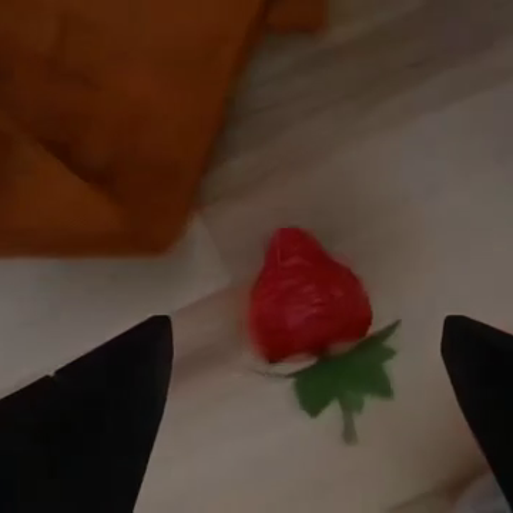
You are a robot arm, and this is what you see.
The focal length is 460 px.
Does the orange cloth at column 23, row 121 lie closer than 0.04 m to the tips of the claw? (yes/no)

No.

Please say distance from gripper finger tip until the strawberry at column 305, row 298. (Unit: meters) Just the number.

0.010

